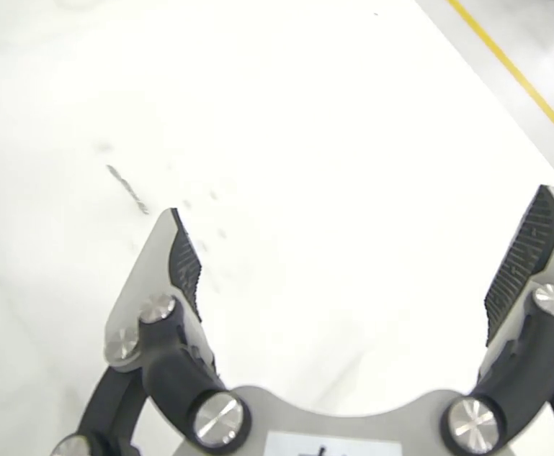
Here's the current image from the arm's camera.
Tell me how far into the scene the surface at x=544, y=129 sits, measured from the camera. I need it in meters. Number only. 1.331
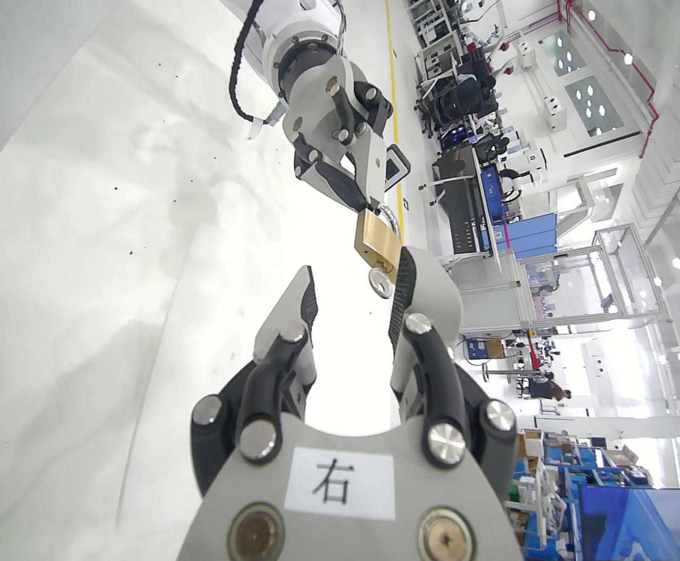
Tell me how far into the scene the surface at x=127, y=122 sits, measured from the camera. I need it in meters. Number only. 0.256
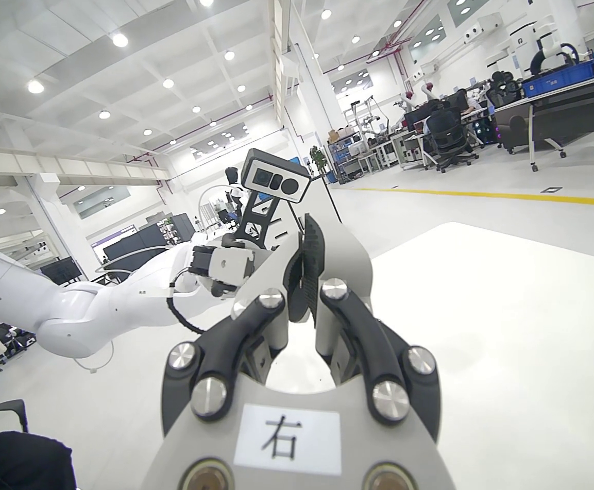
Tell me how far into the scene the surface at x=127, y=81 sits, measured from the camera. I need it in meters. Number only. 3.456
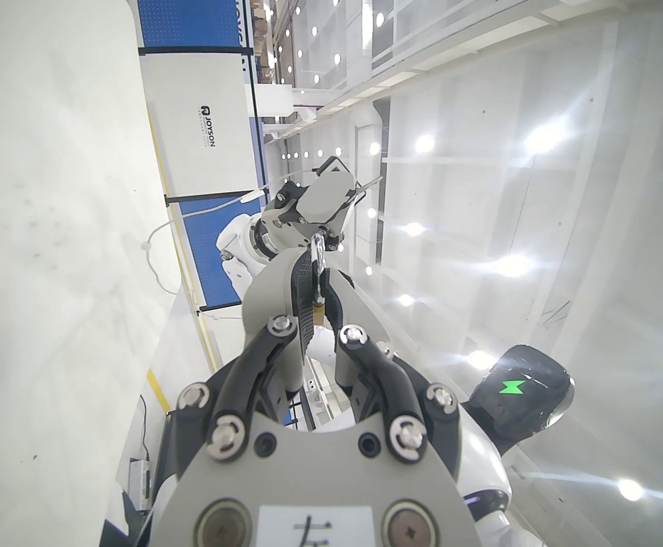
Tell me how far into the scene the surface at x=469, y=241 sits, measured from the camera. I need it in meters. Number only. 7.349
